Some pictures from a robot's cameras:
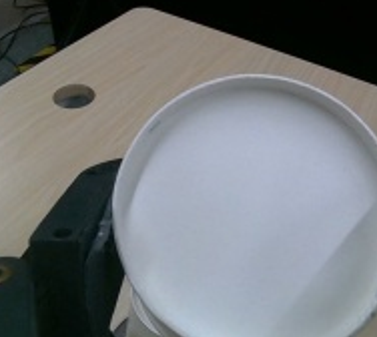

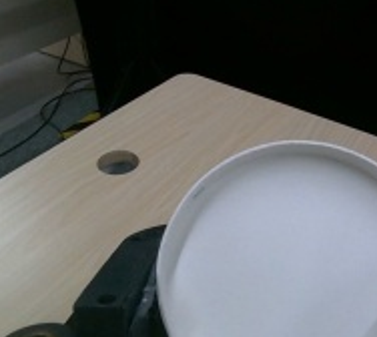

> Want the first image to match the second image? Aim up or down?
Up
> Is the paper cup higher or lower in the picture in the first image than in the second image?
Higher
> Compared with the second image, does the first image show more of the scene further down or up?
Down
